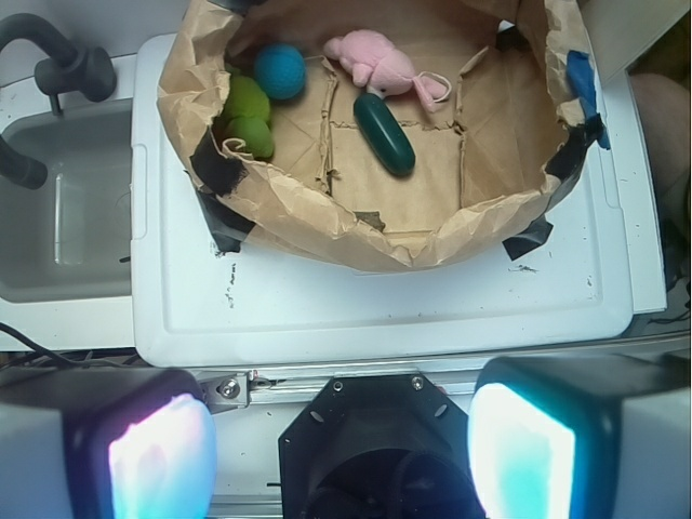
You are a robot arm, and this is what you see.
From the lens, the point at (182, 148) is about 18.6cm away.
Seen from the camera, the grey sink basin @ (65, 205) lies at a depth of 38.3cm.
The point at (396, 334) lies at roughly 27.6cm from the camera.
Along the camera's viewing axis, the point at (467, 78) is 28.4cm out.
From the viewpoint of this photo, the point at (184, 347) is 28.3cm away.
The distance between the lens and the point at (303, 200) is 16.8cm.
The distance from the camera to the point at (380, 177) is 28.2cm.
